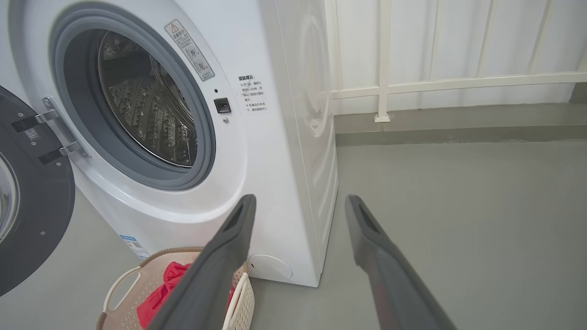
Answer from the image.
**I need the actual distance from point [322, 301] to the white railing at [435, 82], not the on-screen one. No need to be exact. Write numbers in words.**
Eighty-seven centimetres

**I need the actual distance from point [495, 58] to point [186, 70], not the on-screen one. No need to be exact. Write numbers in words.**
One hundred five centimetres

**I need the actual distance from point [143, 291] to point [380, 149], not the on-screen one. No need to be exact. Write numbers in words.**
Eighty-eight centimetres

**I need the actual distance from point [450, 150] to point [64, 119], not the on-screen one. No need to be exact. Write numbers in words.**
One hundred ten centimetres

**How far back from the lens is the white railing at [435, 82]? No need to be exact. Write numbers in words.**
Eighty-six centimetres

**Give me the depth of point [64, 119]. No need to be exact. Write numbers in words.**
Forty-one centimetres

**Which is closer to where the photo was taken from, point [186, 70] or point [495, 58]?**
Point [186, 70]

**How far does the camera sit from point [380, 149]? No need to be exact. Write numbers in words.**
Ninety-one centimetres

